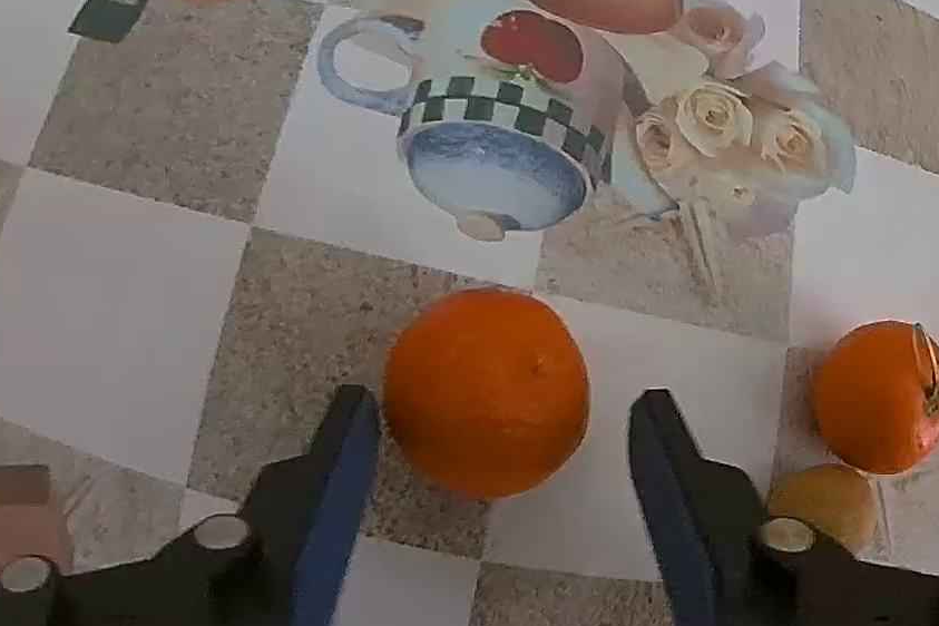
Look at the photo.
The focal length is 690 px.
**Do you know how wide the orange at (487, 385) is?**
Best guess: 3.7cm.

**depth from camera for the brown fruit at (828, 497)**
It's about 12.9cm away.

